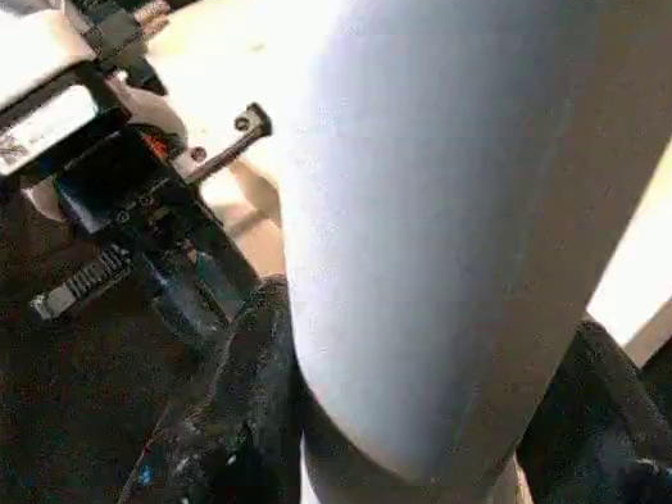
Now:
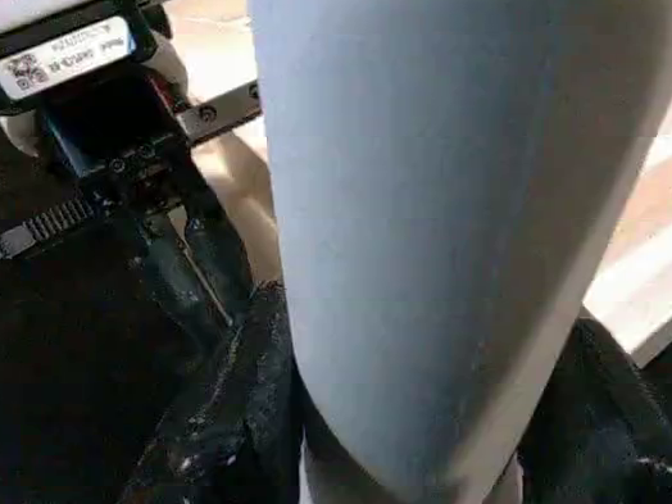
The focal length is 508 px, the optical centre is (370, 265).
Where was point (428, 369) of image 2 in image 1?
moved
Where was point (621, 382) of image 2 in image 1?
on the gripper
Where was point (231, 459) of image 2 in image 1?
on the gripper
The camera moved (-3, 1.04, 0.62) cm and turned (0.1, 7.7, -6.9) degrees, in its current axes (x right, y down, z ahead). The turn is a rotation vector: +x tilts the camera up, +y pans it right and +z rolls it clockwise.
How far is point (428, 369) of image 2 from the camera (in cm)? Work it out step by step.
Same point in image 1: it moved, so can't triangulate
Depth ≈ 6.0 cm
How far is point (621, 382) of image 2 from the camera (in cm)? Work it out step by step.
Same point in image 1: it moves with the camera, so can't triangulate
Depth ≈ 6.3 cm
